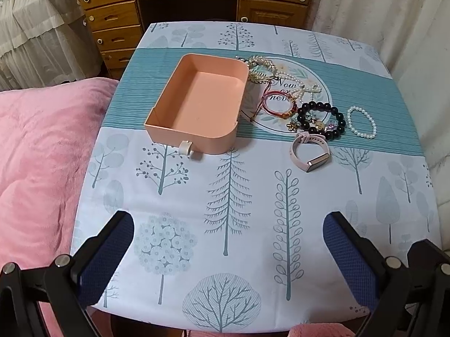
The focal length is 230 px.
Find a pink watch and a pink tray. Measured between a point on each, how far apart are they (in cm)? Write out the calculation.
Pink watch: at (303, 137), depth ≈ 34.6 cm
Pink tray: at (197, 107), depth ≈ 38.6 cm
Difference across the image ≈ 18.1 cm
Depth difference = 38.6 - 34.6 = 4.0 cm
Total distance = sqrt(difference across the image^2 + depth difference^2) = sqrt(18.1^2 + 4.0^2) = 18.5 cm
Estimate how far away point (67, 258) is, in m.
0.06
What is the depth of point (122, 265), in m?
0.26
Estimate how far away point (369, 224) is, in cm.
28.9
